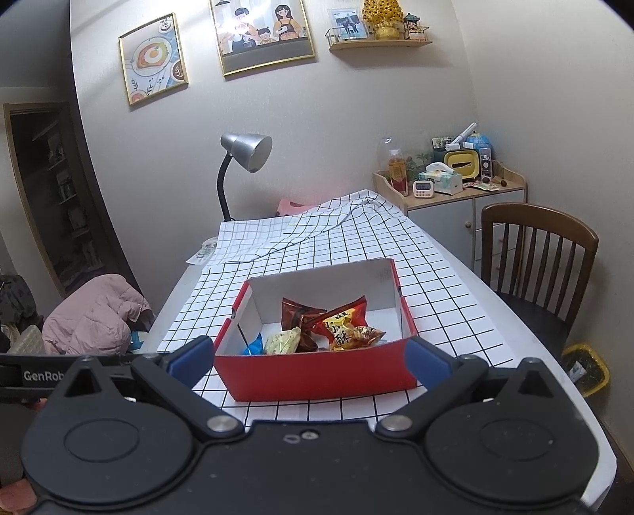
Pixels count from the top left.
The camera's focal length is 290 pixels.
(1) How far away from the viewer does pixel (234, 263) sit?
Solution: 91.9 centimetres
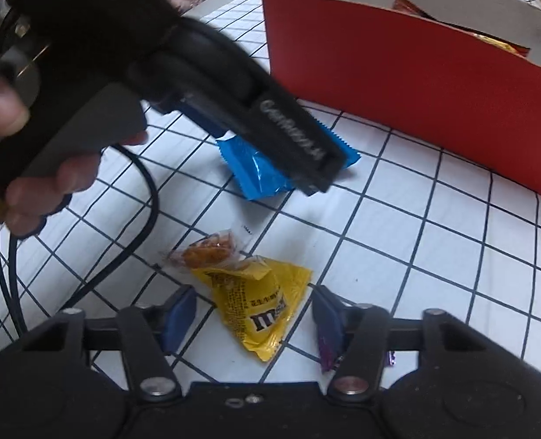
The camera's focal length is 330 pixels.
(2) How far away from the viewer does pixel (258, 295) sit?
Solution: 15.7 centimetres
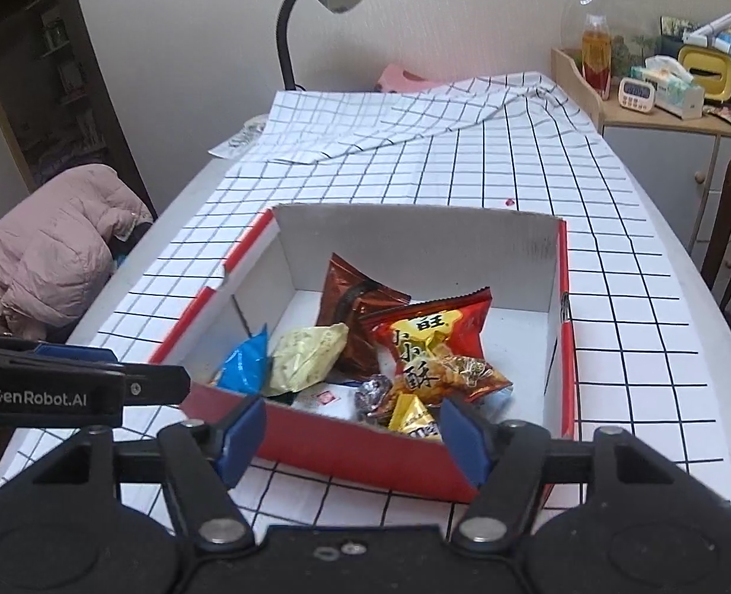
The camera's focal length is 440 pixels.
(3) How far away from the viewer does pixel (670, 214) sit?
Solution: 80.1 centimetres
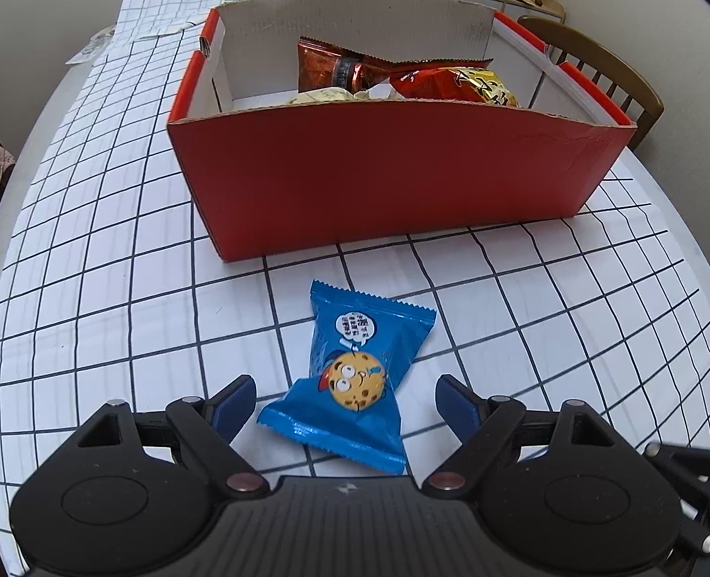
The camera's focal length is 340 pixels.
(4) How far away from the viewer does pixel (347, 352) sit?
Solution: 15.2 centimetres
